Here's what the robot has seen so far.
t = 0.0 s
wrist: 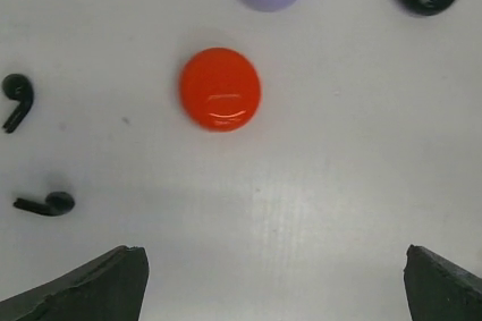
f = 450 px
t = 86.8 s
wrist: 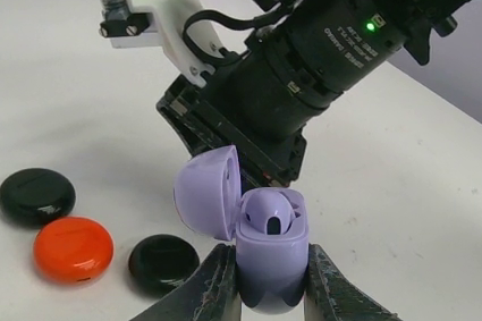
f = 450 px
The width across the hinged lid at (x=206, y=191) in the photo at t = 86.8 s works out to 2.0 cm.
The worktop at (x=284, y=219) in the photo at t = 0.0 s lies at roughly 28.9 cm from the camera.
